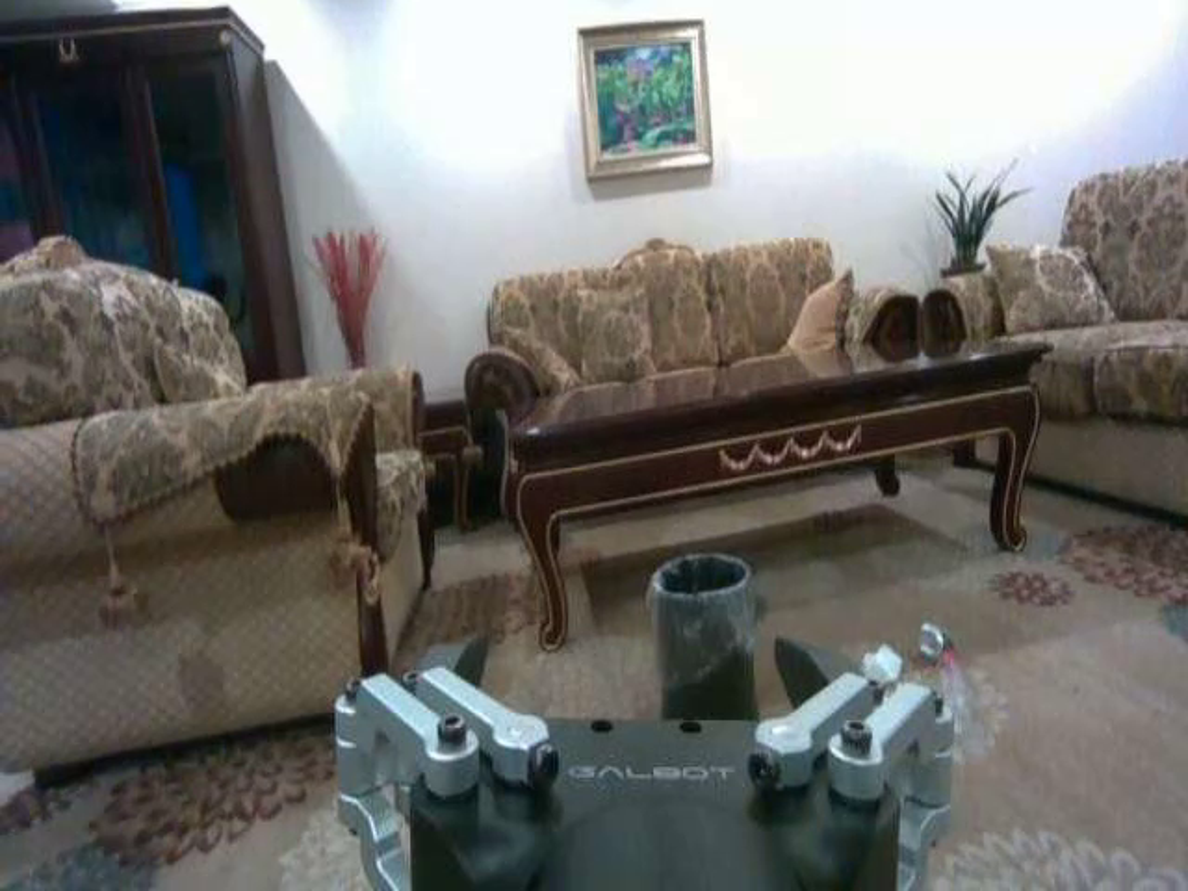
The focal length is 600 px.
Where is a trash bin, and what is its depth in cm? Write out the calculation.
Location: (724, 669)
Opposite edges: (656, 637), (755, 636)
Size in the image = sqrt((755 - 656)^2 + (637 - 636)^2) = 99 px
Physical size: about 21.1 cm
Distance from the camera = focal length * physical size / size in the image = 600 * 21.1 / 99 = 127.9 cm
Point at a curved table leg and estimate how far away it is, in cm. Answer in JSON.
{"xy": [1016, 444], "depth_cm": 187.6}
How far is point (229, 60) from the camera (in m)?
2.989
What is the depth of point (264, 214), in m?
3.181
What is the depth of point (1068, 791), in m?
1.035
